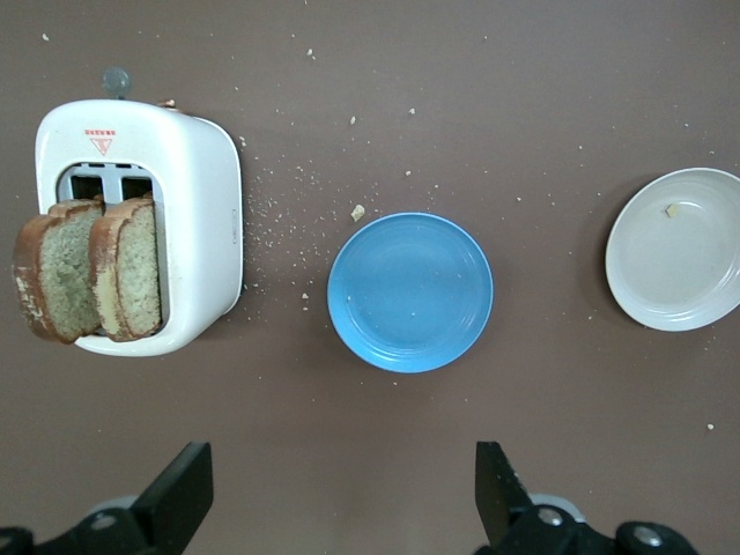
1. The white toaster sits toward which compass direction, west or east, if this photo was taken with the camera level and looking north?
West
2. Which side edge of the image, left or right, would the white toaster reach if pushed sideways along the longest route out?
Right
